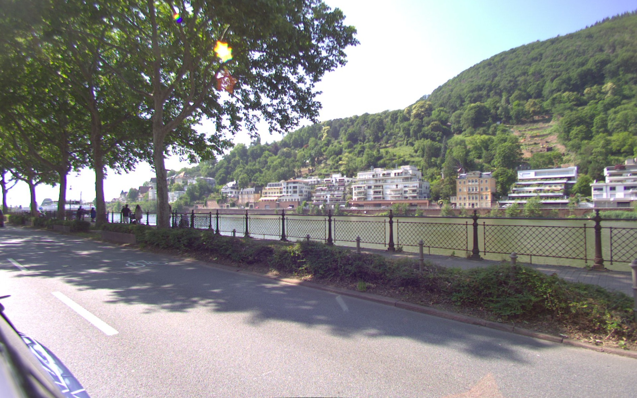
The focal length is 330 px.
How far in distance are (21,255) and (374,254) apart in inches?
437

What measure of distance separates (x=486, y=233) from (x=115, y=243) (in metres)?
14.5

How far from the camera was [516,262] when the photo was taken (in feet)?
27.0

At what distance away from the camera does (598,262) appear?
23.1ft

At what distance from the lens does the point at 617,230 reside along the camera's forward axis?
6.95 meters

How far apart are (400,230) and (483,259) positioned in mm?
2472

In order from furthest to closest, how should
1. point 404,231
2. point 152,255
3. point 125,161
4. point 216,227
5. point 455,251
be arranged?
point 125,161
point 216,227
point 152,255
point 404,231
point 455,251

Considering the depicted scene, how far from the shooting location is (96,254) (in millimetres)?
11351

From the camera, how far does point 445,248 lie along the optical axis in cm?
926

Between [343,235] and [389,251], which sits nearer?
[389,251]

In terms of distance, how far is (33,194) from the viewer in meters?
40.8

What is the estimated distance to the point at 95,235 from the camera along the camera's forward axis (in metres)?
19.0

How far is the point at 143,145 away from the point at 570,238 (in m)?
35.6

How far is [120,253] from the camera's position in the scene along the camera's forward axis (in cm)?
1151

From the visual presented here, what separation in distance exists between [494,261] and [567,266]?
4.90ft

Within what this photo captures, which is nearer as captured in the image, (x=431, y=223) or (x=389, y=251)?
(x=431, y=223)

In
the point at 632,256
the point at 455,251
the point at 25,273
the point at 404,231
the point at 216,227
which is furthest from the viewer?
the point at 216,227

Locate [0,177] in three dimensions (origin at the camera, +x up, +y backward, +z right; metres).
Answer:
(3.03, -50.33, -47.65)

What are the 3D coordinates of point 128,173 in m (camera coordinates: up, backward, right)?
(2.61, -36.00, -20.09)

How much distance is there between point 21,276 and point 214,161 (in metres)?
22.4

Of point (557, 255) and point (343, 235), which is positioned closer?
point (557, 255)

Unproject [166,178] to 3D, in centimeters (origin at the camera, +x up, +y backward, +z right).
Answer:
(95, -1703, -757)

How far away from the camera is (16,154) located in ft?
139
